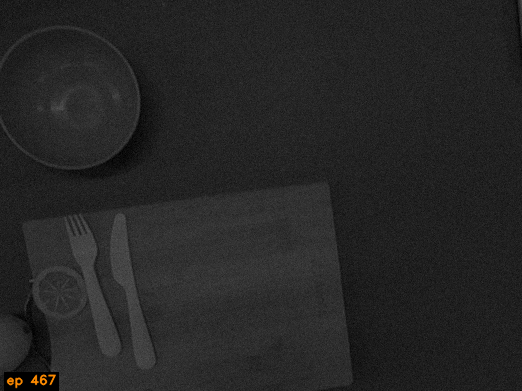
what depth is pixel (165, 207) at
545 mm.
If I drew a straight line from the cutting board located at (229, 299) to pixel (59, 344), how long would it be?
193 mm.
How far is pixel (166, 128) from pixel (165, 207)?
87 mm.
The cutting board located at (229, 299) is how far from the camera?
547 mm.
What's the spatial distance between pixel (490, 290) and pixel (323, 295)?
206 mm.
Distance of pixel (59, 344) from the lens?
547 mm.
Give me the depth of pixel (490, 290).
559 mm.
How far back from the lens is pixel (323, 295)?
548 mm.
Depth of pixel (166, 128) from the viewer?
555 mm.
